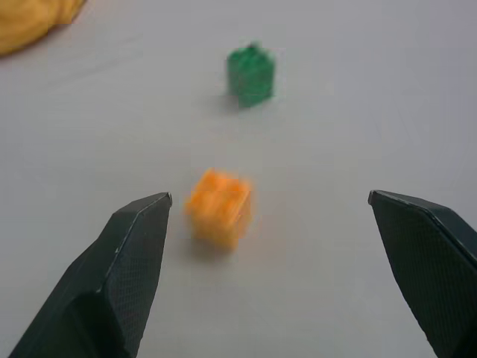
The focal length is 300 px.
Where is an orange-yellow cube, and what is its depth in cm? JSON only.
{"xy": [218, 206], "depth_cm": 17.2}
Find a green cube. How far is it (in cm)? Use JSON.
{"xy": [252, 75], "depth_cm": 24.8}
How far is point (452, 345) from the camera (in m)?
0.063
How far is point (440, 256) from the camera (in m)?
0.067
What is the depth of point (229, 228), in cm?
16.8
